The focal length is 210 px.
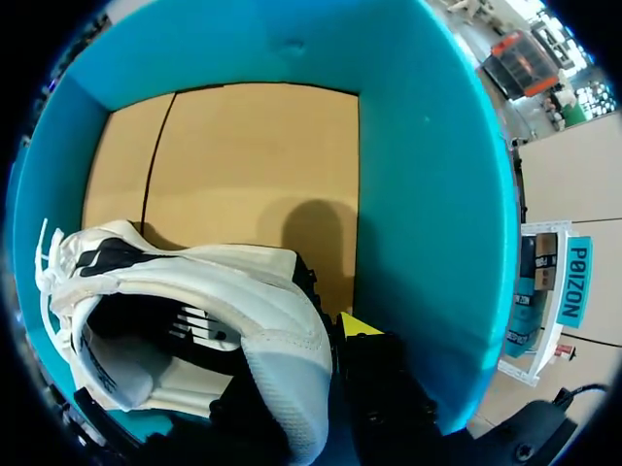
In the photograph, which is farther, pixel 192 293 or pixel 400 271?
pixel 400 271

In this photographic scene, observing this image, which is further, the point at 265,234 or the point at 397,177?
the point at 265,234

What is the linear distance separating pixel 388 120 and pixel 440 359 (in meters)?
0.141

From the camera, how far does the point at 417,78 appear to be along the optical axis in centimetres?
7.6

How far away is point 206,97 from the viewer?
0.151 m

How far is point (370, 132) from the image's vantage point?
0.149 metres

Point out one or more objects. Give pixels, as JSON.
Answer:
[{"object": "white shoe", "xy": [242, 291]}]

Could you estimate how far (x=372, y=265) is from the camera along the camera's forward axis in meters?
0.144

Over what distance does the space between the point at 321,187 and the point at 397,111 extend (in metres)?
0.090

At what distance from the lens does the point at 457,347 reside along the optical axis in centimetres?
5.6

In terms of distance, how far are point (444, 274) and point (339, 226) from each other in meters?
0.111

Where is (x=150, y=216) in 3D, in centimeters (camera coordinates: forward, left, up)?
(14.3, 16.9, 2.1)

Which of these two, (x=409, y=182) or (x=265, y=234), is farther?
(x=265, y=234)

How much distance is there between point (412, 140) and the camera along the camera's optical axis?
0.301 ft

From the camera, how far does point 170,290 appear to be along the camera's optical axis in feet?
0.241

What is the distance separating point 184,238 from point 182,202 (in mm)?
33

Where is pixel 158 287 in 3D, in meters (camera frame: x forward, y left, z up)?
(0.074, 0.081, -0.024)

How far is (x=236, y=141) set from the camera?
159mm
